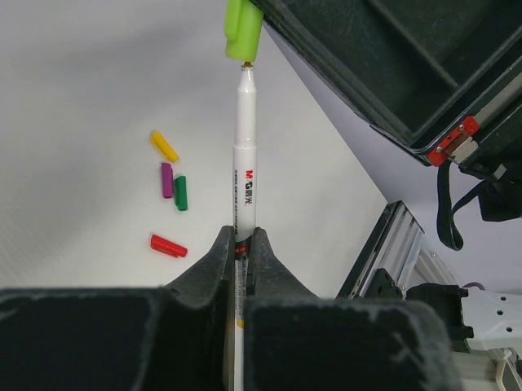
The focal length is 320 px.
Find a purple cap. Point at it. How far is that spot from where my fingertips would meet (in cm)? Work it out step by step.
Where the fingertips would meet: pixel (262, 238), depth ~ 14.9 cm
Purple cap: pixel (167, 175), depth ~ 37.1 cm
Forward = object depth - fingertip depth = 37.1 - 14.9 = 22.2 cm
Right of the fingertips ~ -10.9 cm
Down from the fingertips ~ -4.5 cm
Total distance = sqrt(forward**2 + right**2 + down**2) = sqrt(22.2**2 + (-10.9)**2 + (-4.5)**2) = 25.1 cm
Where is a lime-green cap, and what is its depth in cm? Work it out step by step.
Position in the image: (243, 20)
Edges: (225, 27), (259, 32)
Apparent size = sqrt((259 - 225)**2 + (32 - 27)**2) = 34 px
True size ~ 1.2 cm
Distance from the camera = focal length * true size / apparent size = 320 * 1.2 / 34 = 11.3 cm
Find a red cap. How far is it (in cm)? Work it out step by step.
Position in the image: (160, 244)
Edges: (150, 240), (185, 255)
Apparent size = sqrt((185 - 150)**2 + (255 - 240)**2) = 38 px
True size ~ 4.0 cm
Distance from the camera = focal length * true size / apparent size = 320 * 4.0 / 38 = 33.7 cm
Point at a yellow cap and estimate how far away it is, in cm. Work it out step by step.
Position in the image: (158, 140)
Edges: (151, 132), (174, 160)
Apparent size = sqrt((174 - 151)**2 + (160 - 132)**2) = 36 px
True size ~ 4.2 cm
Distance from the camera = focal length * true size / apparent size = 320 * 4.2 / 36 = 37.3 cm
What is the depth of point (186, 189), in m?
0.389
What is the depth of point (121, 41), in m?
0.403
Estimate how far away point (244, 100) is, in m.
0.117
